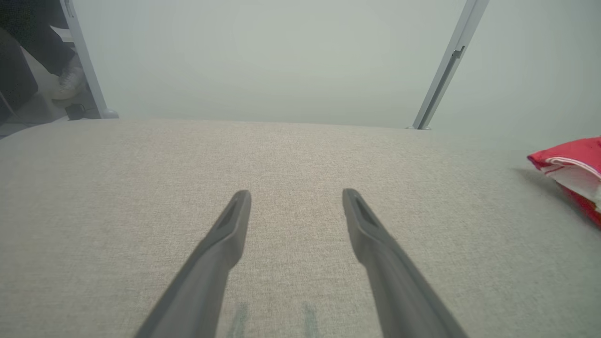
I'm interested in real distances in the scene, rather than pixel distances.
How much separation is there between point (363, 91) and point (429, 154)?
0.415 metres

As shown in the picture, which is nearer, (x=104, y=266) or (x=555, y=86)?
(x=104, y=266)

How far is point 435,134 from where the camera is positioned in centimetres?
44.7

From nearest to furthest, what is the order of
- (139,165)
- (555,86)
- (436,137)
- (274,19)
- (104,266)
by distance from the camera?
1. (104,266)
2. (139,165)
3. (436,137)
4. (274,19)
5. (555,86)

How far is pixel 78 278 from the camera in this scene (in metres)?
0.161

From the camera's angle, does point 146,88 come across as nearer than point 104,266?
No

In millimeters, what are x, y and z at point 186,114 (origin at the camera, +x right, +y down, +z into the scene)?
(-332, -189, 666)

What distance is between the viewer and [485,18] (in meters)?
0.622

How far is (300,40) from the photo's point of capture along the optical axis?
1.948ft

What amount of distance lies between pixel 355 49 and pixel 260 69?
26.8 cm

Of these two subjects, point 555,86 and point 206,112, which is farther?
point 555,86

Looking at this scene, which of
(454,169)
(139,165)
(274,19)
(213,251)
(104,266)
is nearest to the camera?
(213,251)

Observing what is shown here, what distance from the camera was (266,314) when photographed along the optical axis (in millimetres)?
161

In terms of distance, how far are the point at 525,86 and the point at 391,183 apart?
92.0cm

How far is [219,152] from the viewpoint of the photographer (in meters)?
0.306

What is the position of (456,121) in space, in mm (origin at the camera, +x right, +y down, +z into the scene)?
(576, -215, 836)

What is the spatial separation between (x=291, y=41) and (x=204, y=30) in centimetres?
21.4

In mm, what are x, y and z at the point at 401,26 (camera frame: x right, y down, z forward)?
(273, -414, 607)

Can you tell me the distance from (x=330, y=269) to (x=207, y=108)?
2.064ft

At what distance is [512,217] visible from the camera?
268 mm

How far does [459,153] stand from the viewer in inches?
15.19

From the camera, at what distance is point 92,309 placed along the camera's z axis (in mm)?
147

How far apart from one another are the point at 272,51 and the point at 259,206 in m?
0.517
